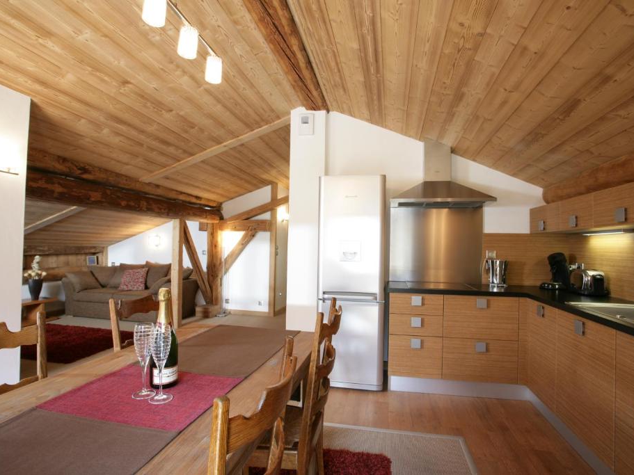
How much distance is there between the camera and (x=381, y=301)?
2.98 meters

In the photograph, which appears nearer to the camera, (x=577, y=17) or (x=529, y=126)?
(x=577, y=17)

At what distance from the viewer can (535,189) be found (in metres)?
3.29

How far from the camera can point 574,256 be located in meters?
3.09

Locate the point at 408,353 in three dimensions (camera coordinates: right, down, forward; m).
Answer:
(0.79, 1.00, 2.95)

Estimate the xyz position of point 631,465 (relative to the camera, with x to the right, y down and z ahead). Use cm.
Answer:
(145, 105, 158)

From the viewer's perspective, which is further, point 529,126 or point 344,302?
point 344,302

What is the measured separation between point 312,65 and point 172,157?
226cm

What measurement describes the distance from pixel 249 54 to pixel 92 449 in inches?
110

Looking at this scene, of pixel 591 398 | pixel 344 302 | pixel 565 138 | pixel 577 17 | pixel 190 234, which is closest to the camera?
pixel 577 17

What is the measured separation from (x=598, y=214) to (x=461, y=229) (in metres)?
1.27

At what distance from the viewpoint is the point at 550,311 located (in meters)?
2.40

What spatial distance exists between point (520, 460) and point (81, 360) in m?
4.19

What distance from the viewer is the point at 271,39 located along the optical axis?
242 cm

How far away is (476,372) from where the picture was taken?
2.85 m

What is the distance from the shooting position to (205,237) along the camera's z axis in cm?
694

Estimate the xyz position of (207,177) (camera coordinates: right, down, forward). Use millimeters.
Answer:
(-1664, -912, 5293)

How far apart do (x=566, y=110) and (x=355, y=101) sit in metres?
1.67

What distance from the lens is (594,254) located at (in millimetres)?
2771

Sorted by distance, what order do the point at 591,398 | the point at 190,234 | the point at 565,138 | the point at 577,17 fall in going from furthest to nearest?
1. the point at 190,234
2. the point at 565,138
3. the point at 591,398
4. the point at 577,17

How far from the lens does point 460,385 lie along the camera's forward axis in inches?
114

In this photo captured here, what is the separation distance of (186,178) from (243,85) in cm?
228

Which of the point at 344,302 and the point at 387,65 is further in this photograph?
the point at 344,302
